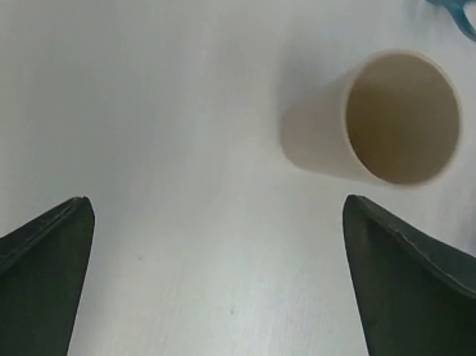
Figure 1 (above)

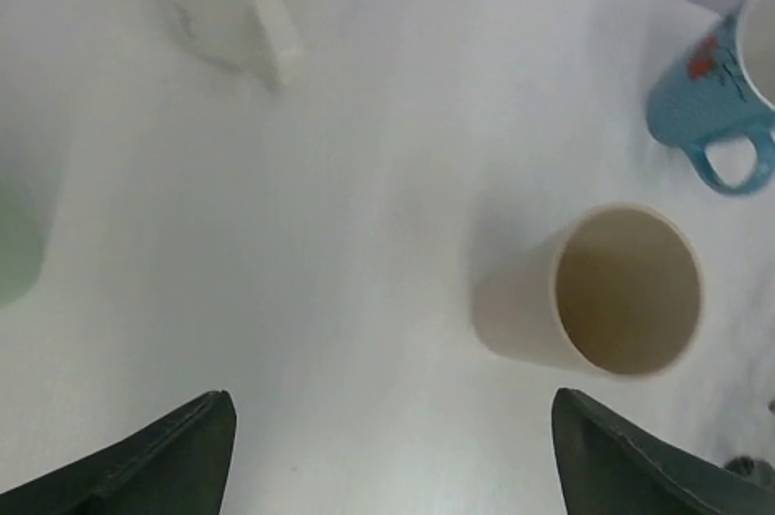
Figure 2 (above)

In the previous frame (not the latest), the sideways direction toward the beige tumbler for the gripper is right.
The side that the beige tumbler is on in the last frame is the right.
